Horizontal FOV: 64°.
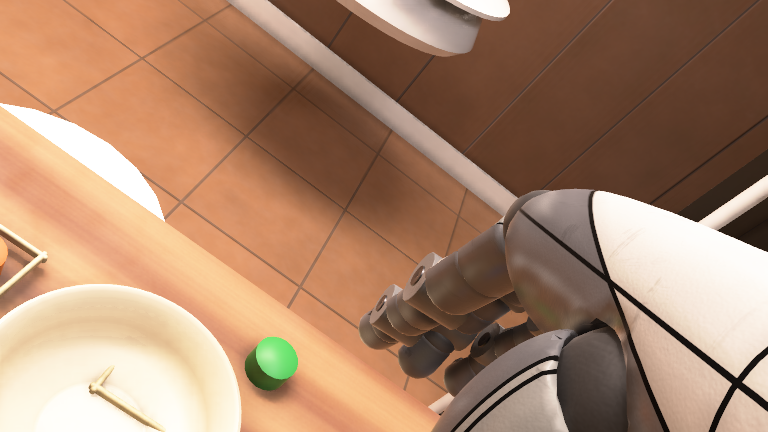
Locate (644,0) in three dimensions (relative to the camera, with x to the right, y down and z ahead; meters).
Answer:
(0.753, -0.623, 1.790)

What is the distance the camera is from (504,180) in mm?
2239

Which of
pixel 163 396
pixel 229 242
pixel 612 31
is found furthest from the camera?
pixel 612 31

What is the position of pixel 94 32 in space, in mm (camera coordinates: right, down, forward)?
(-776, -492, 1660)

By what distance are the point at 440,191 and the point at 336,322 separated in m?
0.79

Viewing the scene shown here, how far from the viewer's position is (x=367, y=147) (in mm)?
2071

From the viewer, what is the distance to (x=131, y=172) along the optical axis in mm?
672

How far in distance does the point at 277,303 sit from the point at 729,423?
1.228ft

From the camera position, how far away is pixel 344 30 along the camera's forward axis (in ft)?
6.85

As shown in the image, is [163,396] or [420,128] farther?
[420,128]

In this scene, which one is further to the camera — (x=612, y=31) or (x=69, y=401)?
(x=612, y=31)

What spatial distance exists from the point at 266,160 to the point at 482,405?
1.70 meters

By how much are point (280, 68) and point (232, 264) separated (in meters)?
0.86

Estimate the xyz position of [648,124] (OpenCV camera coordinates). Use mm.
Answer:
(848, -293, 1986)

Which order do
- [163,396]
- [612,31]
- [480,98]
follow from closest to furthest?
[163,396], [612,31], [480,98]

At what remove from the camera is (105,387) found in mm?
313

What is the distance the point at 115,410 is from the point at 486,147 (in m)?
1.97

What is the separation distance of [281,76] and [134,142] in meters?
0.66

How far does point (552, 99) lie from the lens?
6.645 ft

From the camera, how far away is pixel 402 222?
1.93 meters

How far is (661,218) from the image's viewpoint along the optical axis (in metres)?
0.10

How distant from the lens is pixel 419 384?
5.110 feet
